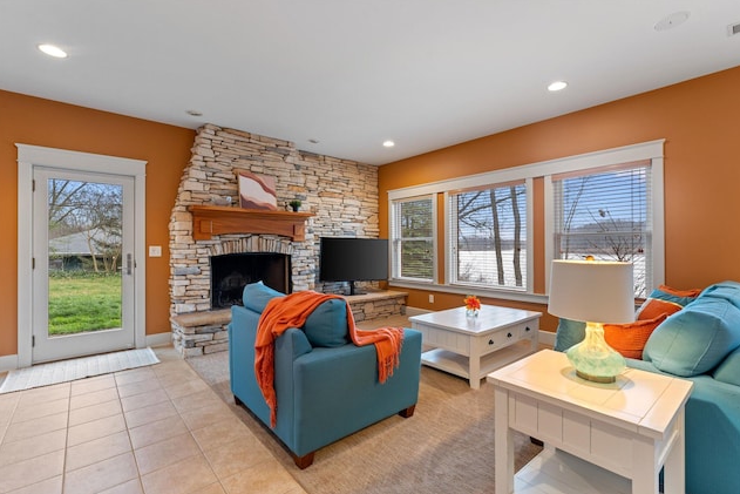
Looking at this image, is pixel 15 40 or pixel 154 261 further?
pixel 154 261

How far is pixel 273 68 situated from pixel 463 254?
3516mm

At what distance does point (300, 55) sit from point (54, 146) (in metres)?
2.84

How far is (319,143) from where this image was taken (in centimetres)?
501

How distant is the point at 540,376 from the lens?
5.16 ft

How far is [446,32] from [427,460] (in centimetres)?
278

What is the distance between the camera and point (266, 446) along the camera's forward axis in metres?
2.10

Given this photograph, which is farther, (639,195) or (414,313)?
(414,313)

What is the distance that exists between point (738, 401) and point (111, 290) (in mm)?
5049

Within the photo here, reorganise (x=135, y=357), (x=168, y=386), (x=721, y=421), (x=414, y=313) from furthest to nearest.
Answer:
(x=414, y=313) > (x=135, y=357) > (x=168, y=386) > (x=721, y=421)

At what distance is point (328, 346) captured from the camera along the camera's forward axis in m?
2.02

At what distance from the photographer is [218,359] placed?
12.0 ft

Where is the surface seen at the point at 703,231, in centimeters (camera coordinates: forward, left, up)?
(308, -302, 14)

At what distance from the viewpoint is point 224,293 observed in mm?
4682

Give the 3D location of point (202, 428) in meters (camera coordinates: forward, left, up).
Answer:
(2.31, 1.13, -1.22)

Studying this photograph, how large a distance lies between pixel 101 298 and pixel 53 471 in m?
2.37

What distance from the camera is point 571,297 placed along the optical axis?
144 cm

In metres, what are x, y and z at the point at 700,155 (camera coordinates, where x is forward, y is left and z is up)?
(3.08, -3.00, 0.83)

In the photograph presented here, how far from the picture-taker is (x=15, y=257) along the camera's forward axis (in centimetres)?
337

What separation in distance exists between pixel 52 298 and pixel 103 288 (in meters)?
0.43

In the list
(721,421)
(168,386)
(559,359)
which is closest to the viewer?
(721,421)

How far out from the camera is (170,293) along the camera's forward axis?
417cm

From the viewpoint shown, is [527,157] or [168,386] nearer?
[168,386]
